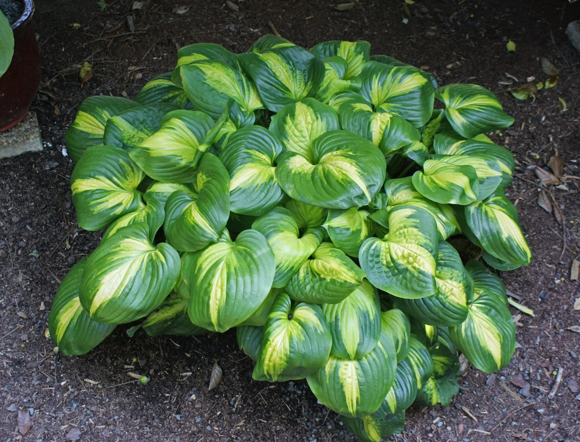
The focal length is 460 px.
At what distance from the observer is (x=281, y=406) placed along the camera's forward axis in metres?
1.86

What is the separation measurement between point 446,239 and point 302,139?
0.70m

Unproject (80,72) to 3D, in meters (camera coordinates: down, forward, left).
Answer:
(-0.82, 2.53, 1.16)

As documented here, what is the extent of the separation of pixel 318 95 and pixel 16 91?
139 cm

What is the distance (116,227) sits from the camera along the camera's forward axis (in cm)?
158

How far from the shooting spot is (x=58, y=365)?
6.21ft

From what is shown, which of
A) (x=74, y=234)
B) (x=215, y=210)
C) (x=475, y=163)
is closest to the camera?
(x=215, y=210)

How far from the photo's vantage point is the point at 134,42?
2652 millimetres

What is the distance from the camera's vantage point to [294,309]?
151 centimetres

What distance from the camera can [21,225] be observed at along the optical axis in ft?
7.07

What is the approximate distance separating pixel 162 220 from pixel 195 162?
8.8 inches

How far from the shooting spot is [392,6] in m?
2.79

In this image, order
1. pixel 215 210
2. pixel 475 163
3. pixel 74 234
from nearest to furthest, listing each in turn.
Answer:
1. pixel 215 210
2. pixel 475 163
3. pixel 74 234

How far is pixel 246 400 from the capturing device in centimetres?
187

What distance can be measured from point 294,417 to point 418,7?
95.0 inches

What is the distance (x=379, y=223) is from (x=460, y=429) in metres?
0.95

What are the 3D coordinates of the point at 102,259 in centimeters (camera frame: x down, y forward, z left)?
(12, 141, 58)

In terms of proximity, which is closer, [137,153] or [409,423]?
[137,153]

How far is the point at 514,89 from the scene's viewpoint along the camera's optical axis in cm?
252

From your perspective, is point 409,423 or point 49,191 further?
point 49,191

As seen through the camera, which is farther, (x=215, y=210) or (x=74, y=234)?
(x=74, y=234)

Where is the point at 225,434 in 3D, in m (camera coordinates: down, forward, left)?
(0.84, 1.81, 0.25)

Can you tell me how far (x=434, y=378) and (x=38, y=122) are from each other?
2.27m
